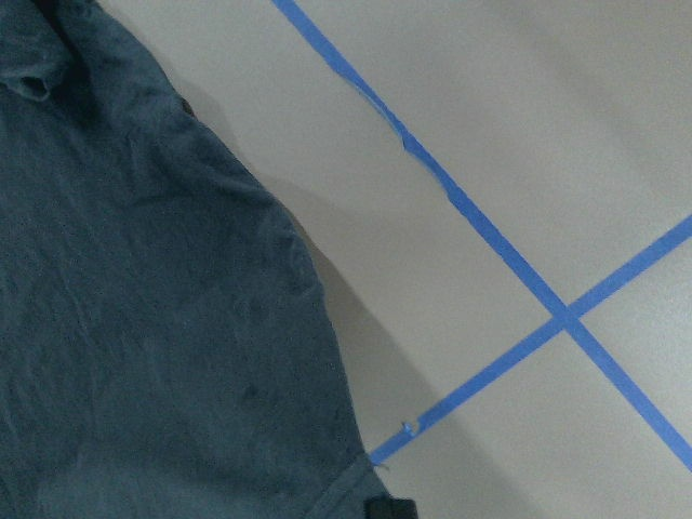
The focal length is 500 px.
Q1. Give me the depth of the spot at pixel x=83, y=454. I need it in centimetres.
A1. I'd estimate 32 cm.

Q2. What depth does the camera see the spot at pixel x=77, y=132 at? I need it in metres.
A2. I'd estimate 0.31 m.

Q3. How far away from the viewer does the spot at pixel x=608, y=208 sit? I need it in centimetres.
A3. Roughly 29 cm.

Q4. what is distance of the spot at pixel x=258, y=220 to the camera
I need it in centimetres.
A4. The spot at pixel x=258, y=220 sits about 31 cm away.

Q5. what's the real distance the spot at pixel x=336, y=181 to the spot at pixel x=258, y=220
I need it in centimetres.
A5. Roughly 5 cm.

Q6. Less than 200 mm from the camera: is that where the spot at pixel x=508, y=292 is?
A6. Nope.

